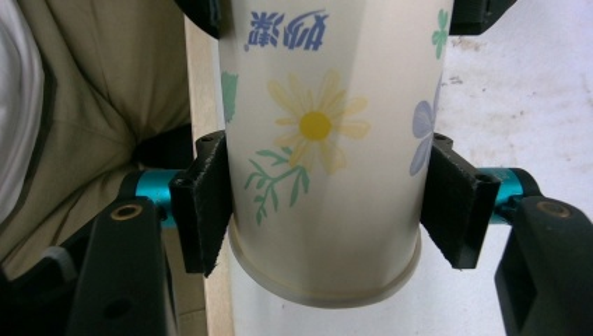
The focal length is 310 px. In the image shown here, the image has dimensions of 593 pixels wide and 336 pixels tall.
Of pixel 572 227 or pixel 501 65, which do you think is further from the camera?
pixel 501 65

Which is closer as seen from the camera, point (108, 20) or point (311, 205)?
point (311, 205)

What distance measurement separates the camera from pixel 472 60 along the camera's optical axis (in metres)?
0.21

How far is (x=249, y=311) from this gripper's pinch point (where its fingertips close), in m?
0.10

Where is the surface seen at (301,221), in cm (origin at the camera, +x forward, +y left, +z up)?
(8.0, -0.1, -1.4)

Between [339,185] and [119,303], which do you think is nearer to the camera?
[119,303]

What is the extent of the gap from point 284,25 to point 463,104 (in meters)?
0.18

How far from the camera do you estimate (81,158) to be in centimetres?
26.8

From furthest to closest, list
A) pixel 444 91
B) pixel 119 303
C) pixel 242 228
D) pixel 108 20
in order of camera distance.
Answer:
pixel 108 20, pixel 444 91, pixel 242 228, pixel 119 303

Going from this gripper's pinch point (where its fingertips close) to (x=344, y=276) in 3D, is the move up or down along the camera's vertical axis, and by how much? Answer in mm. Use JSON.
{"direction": "down", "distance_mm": 24}

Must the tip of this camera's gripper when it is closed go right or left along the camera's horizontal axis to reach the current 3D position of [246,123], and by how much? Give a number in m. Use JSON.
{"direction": "left", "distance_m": 0.021}

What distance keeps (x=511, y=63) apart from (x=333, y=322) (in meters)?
0.21

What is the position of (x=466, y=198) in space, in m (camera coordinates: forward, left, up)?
(0.074, -0.042, -0.007)

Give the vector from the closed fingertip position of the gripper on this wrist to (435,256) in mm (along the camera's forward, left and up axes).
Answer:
(74, -77, -48)

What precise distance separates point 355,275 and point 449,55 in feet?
0.62

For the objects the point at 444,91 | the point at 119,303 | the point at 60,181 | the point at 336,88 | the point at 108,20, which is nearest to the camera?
the point at 119,303

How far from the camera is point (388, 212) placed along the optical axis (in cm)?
8.1

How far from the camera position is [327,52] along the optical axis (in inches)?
2.58

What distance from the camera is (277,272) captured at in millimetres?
88

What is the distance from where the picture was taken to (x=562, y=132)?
0.685 ft

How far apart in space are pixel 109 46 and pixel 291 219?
0.31 meters

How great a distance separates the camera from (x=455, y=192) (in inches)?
3.08

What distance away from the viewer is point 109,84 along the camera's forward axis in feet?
0.98

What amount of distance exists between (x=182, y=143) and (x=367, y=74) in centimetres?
34.1

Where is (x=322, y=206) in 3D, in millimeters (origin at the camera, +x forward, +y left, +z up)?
(78, -7, -10)

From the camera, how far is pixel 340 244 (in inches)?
3.17

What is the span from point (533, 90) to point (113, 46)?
14.14 inches
